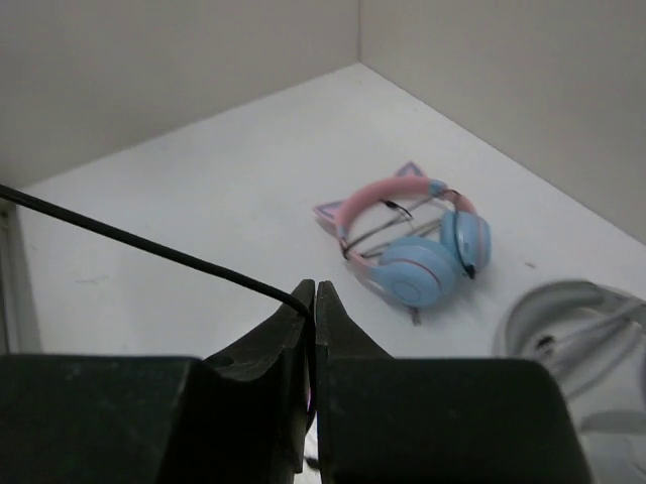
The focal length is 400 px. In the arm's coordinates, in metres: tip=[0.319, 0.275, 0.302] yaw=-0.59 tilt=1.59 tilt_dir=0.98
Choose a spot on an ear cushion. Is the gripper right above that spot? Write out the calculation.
Ear cushion: pixel (474, 232)
Spot straight below the gripper: (340, 464)
Offset right in the image ≈ 0.152 m
Offset up in the image ≈ 0.213 m
Image right, in the arm's axes = (cos(yaw), sin(yaw)) = (cos(-0.59), sin(-0.59)) = (0.831, -0.556)
Image up, in the arm's axes = (-sin(yaw), cos(yaw)) = (0.556, 0.831)
Move = offset right * image right + offset up * image up = 0.152 * (0.831, -0.556) + 0.213 * (0.556, 0.831) = (0.245, 0.092) m
New position = tip + move = (0.319, 0.275) + (0.245, 0.092) = (0.564, 0.367) m
Length of the move = sqrt(0.245^2 + 0.092^2) = 0.262 m
Lined up (within 0.02 m)? 0.262 >= 0.02, so no
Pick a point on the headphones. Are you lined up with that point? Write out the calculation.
Headphones: pixel (418, 271)
Spot straight below the gripper: (340, 464)
Offset right in the image ≈ 0.085 m
Offset up in the image ≈ 0.165 m
Image right, in the arm's axes = (cos(yaw), sin(yaw)) = (cos(-0.59), sin(-0.59)) = (0.831, -0.556)
Image up, in the arm's axes = (-sin(yaw), cos(yaw)) = (0.556, 0.831)
Move = offset right * image right + offset up * image up = 0.085 * (0.831, -0.556) + 0.165 * (0.556, 0.831) = (0.162, 0.090) m
New position = tip + move = (0.319, 0.275) + (0.162, 0.090) = (0.481, 0.365) m
Length of the move = sqrt(0.162^2 + 0.090^2) = 0.185 m
Lined up (within 0.02 m)? 0.185 >= 0.02, so no
